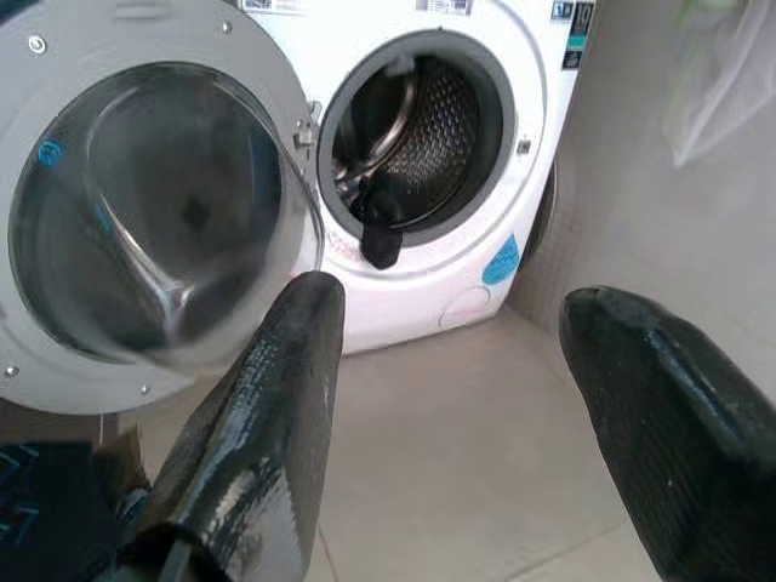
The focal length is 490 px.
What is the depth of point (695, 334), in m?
0.07
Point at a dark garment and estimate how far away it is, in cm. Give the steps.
Location: (378, 232)
Endpoints: (376, 267), (380, 172)
Apparent size = √((380 − 376)² + (267 − 172)²) = 95 px
Real size ≈ 17.1 cm
Distance from the camera = focal length × real size ÷ apparent size = 490 × 17.1 ÷ 95 = 88.2 cm
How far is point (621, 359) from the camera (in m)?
0.08
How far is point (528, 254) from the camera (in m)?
1.10
